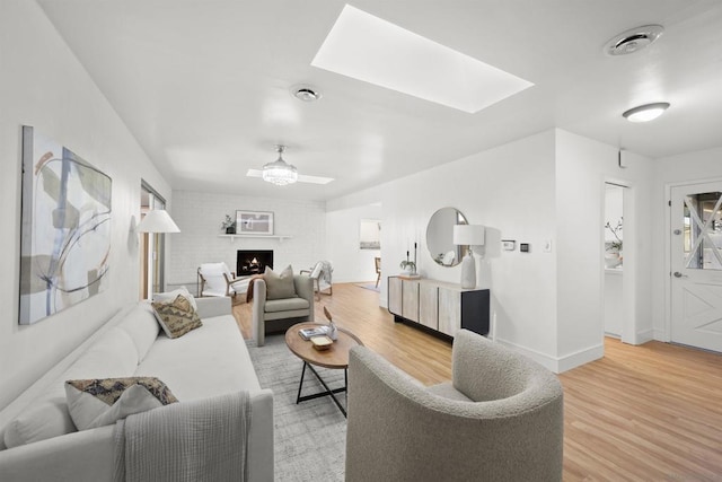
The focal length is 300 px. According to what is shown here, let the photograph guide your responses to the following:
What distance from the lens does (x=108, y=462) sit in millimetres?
1024

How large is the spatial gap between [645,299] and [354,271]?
646cm

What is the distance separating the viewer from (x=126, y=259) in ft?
9.71

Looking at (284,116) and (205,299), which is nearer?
(284,116)

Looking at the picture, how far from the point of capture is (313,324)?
302cm

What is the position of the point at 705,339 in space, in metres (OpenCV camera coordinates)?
(4.09, 1.16, 3.59)

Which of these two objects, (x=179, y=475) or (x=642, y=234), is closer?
(x=179, y=475)

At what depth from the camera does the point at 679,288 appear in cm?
383

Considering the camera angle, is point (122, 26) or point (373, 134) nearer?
point (122, 26)

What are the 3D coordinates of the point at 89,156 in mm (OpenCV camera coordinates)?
(-1803, -562, 2014)

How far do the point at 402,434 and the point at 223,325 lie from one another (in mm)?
2416

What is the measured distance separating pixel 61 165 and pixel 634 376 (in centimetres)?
469

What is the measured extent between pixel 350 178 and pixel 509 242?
2953 mm

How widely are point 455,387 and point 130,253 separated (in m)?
3.28

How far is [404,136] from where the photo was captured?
3158 mm

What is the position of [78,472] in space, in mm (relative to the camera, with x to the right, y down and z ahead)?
(-923, 756, 990)

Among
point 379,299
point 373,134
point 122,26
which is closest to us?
point 122,26

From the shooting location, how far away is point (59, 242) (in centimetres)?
157

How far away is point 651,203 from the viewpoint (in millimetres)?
4000

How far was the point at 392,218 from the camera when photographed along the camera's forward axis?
542cm

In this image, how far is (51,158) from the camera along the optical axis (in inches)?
58.6

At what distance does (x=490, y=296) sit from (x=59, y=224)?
3.75 meters

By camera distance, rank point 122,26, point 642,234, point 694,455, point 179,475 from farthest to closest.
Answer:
point 642,234
point 694,455
point 122,26
point 179,475
